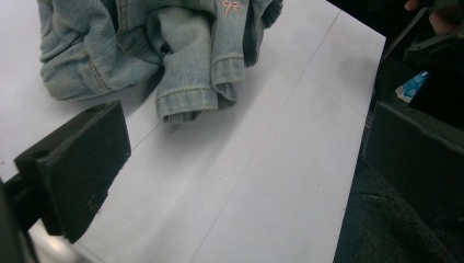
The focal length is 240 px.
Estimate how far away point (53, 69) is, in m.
0.179
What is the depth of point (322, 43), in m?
0.391
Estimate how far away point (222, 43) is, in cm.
18.4
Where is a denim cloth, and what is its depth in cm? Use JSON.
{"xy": [112, 41], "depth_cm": 17.9}
